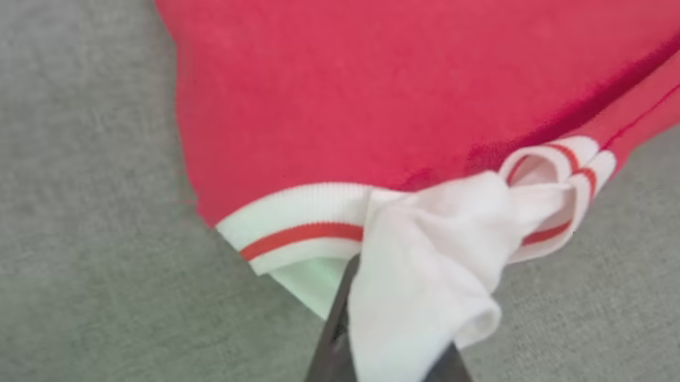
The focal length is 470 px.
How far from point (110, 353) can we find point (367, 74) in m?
0.116

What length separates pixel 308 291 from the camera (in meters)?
0.136

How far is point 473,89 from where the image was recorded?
0.550 ft

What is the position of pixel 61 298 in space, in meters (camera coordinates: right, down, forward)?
(-0.077, 0.030, 0.137)

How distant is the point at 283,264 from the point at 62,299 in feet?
0.205

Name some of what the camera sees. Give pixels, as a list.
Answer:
- cuff (301, 231)
- white sleeve (435, 265)

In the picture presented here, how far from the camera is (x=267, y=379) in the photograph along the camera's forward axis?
0.140m

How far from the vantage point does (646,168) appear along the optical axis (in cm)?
16.1

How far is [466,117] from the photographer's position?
16.5 centimetres

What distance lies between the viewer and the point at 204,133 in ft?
0.489

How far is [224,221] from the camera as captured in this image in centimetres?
14.1

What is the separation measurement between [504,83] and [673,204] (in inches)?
2.99

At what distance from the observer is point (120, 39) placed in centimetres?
15.4

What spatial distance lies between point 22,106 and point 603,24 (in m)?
0.207

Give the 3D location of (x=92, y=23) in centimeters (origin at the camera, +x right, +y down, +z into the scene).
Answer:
(-7.7, -5.3, 15.4)
